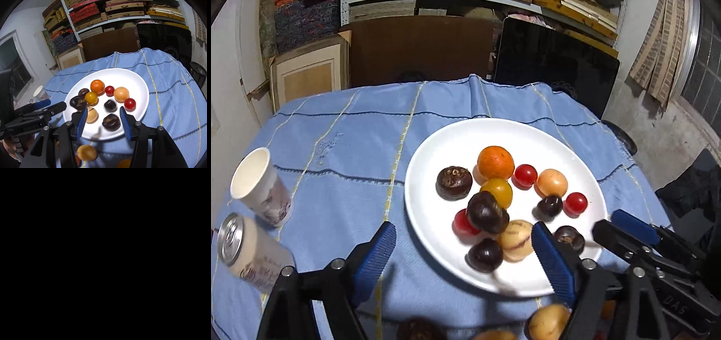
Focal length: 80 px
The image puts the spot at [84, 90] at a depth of 10.3 inches.
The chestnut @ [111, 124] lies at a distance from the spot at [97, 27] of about 50.3 inches.
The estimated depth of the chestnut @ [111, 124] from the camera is 5.9 inches.
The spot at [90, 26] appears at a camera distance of 36.0 inches.
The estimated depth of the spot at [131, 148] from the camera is 4.8 inches.
